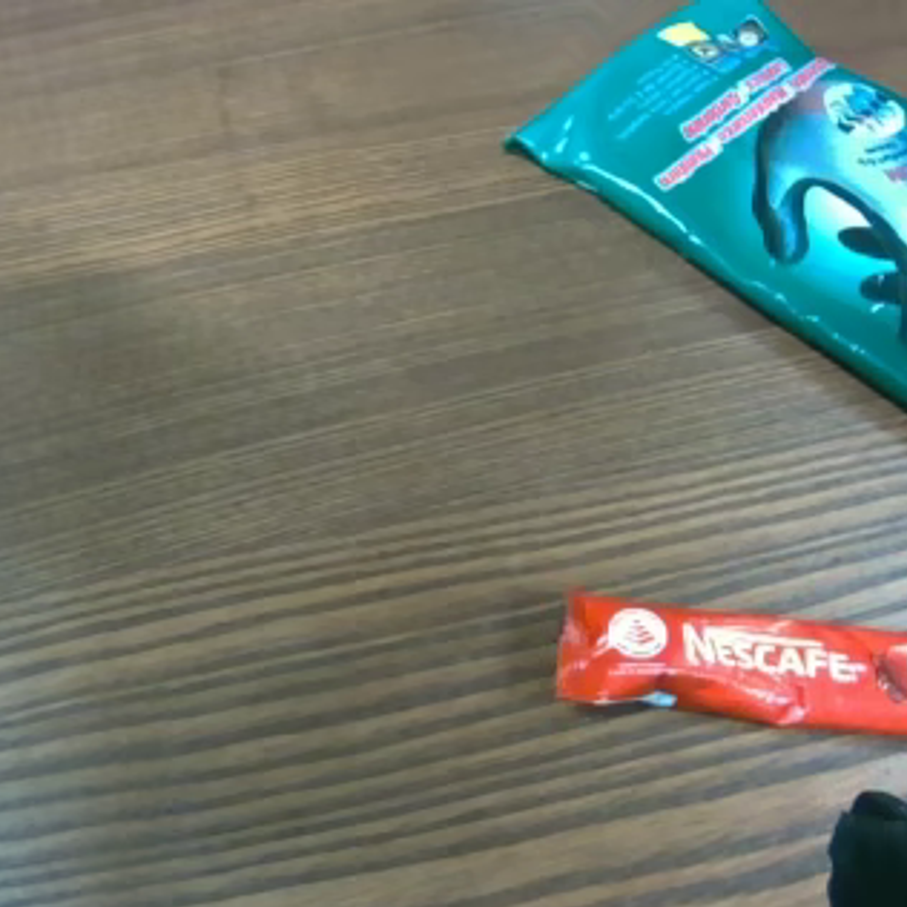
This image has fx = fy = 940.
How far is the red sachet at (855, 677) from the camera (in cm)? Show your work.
Real size ≈ 2.7 cm
Opposite edges: (850, 730), (861, 630)
Size in pixels = √((861 − 850)² + (730 − 630)²) = 101 px
Distance = focal length × real size ÷ size in pixels = 940 × 2.7 ÷ 101 = 25.1 cm
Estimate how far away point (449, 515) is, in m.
0.276
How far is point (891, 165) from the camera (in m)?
0.334
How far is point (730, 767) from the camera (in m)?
0.242
